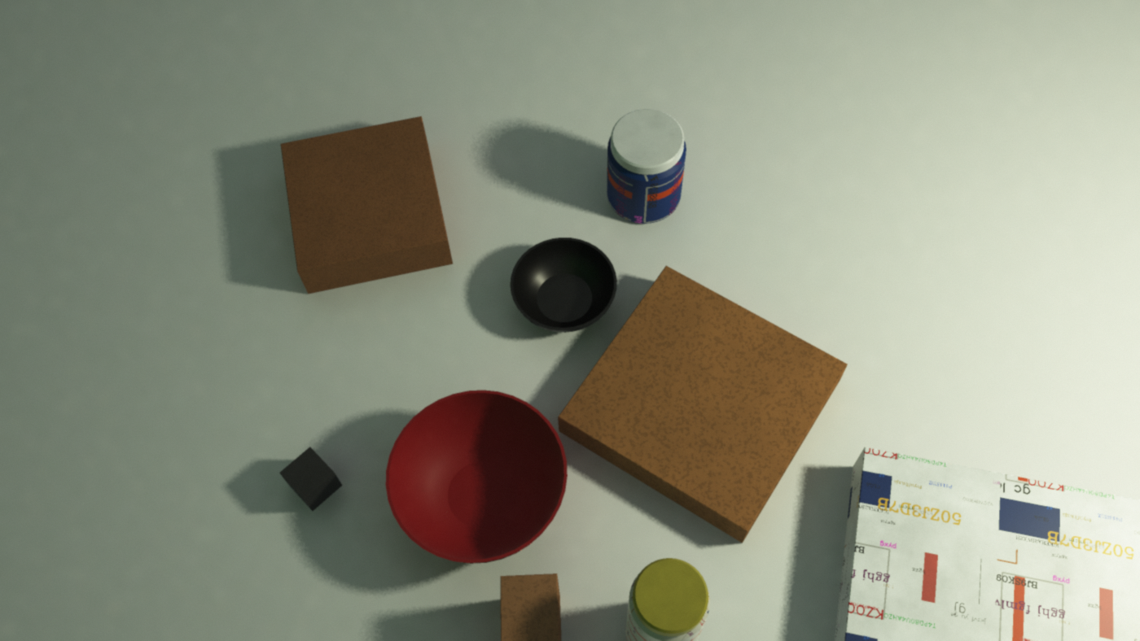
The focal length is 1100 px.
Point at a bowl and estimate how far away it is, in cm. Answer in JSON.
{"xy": [563, 284], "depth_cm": 118.7}
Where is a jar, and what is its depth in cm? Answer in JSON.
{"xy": [646, 166], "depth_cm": 113.1}
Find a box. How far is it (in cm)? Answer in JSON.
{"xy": [702, 401], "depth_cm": 108.2}
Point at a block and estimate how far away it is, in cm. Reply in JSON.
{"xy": [311, 478], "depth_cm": 105.5}
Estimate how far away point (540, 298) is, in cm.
118.0
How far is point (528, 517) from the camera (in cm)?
105.8
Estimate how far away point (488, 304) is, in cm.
118.2
